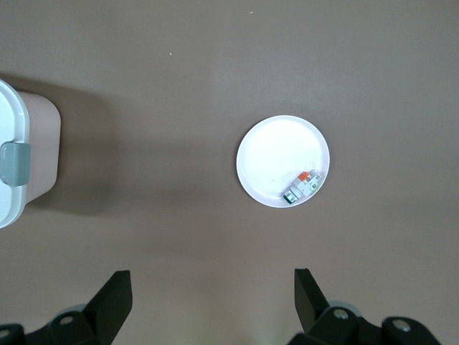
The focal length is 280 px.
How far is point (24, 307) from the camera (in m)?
0.628
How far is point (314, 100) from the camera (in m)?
0.541
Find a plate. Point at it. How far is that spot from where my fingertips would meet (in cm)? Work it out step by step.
Where the fingertips would meet: pixel (212, 274), depth ≈ 16.4 cm
Plate: pixel (284, 146), depth ≈ 55.5 cm
Ahead = object depth − fingertip depth = 55.5 − 16.4 = 39.1 cm
Right of the fingertips ≈ 11.7 cm
Down from the fingertips ≈ -11.3 cm
Straight-line distance = √(ahead² + right² + down²) = √(39.1² + 11.7² + (-11.3)²) = 42.3 cm
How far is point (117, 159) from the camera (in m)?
0.561
